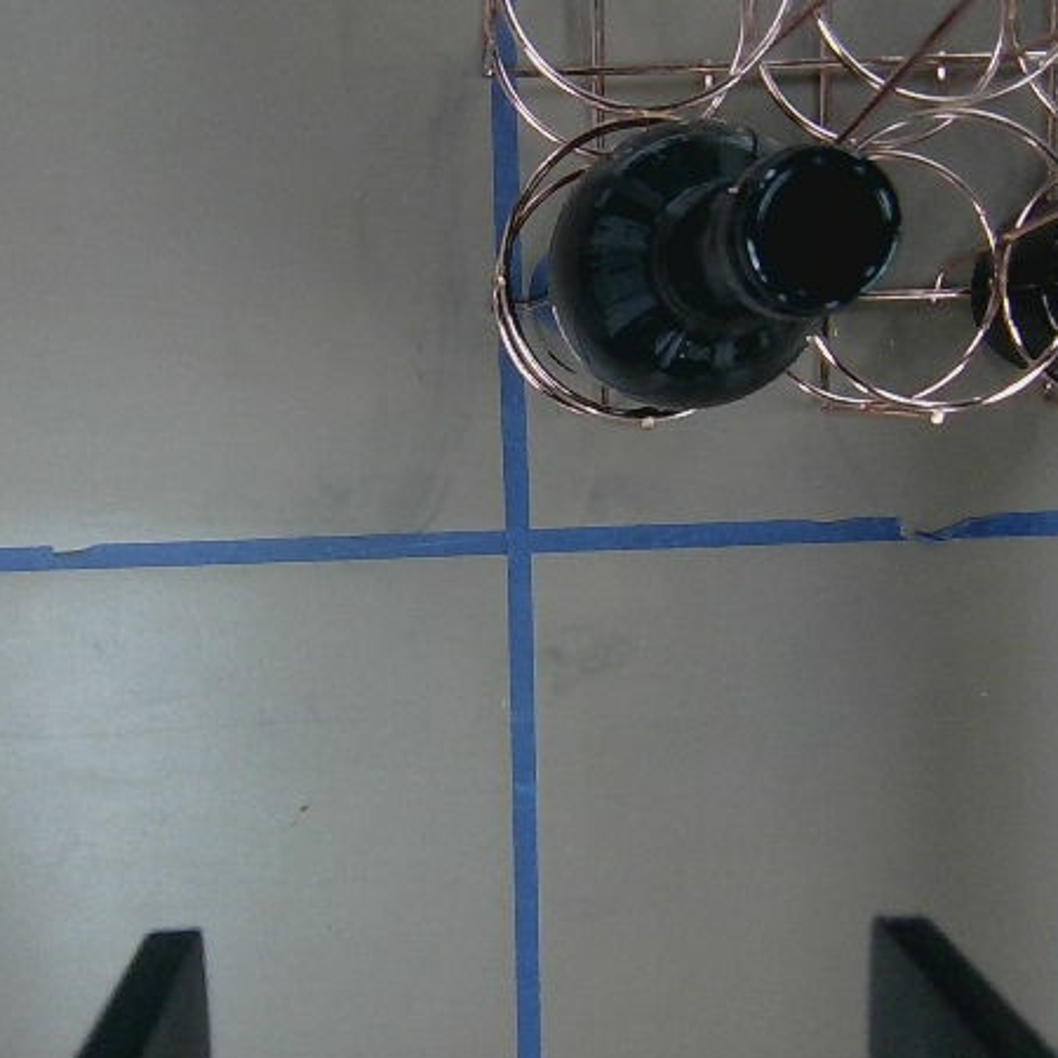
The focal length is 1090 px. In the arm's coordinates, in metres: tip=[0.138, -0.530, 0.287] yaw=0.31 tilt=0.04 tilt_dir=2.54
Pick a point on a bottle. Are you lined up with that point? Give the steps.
Bottle: at (708, 245)
Going straight down, the gripper lands at: (500, 645)
Error right in the image ≈ 0.038 m
Error up in the image ≈ 0.111 m
Image right, in the arm's axes = (cos(yaw), sin(yaw)) = (cos(0.31), sin(0.31)) = (0.952, 0.305)
Image up, in the arm's axes = (-sin(yaw), cos(yaw)) = (-0.305, 0.952)
Move = error right · image right + error up · image up = 0.038 · (0.952, 0.305) + 0.111 · (-0.305, 0.952) = (0.002, 0.117) m
Goal = tip + move = (0.138, -0.530) + (0.002, 0.117) = (0.140, -0.413) m
Distance to move = √(0.002² + 0.117²) = 0.117 m
Lined up (within 0.02 m)? 0.117 ≥ 0.02, so no
